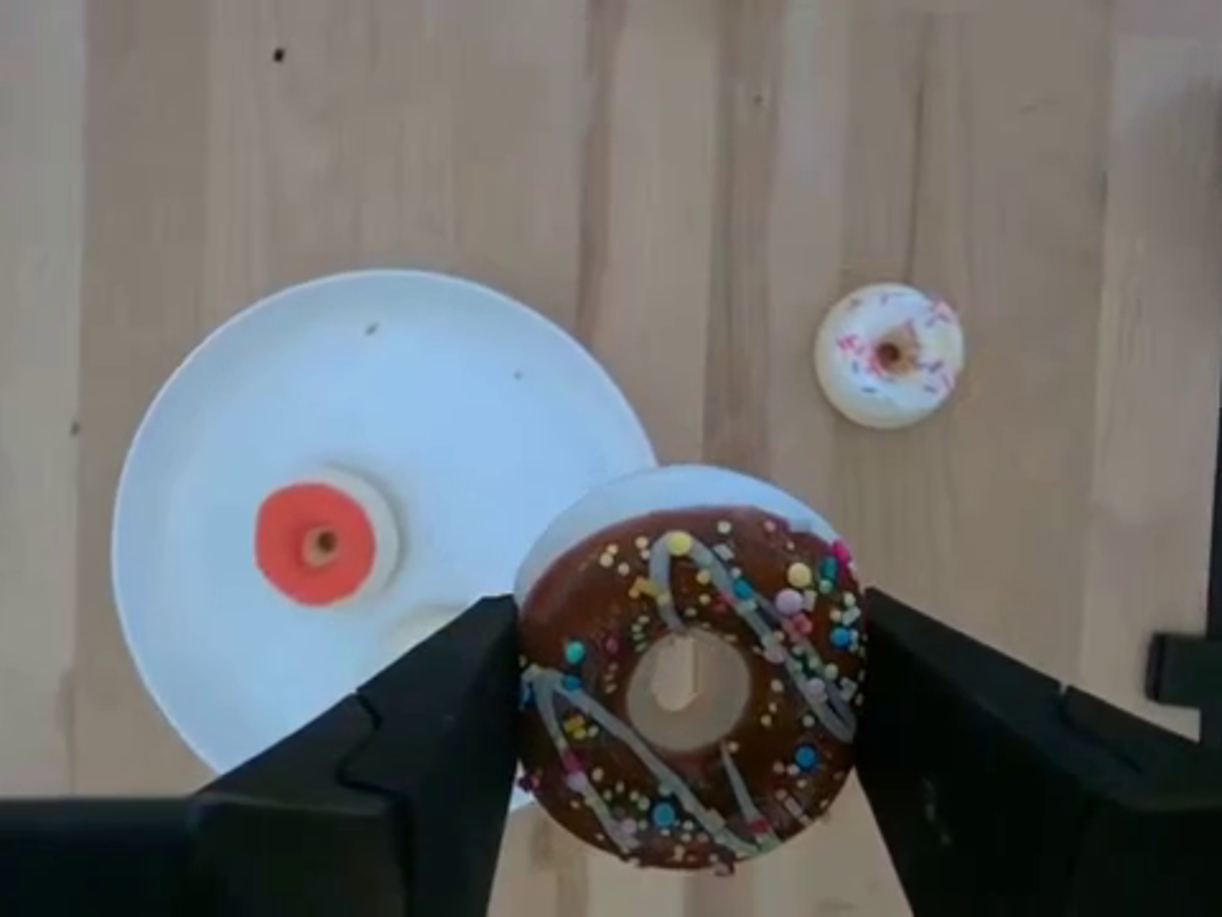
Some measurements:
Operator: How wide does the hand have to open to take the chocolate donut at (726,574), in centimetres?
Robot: 3.8cm, roughly.
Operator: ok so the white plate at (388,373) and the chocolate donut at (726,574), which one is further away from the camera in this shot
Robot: The white plate sits farther back.
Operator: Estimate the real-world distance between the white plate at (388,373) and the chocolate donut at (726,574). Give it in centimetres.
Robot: It comes to 22.9cm.
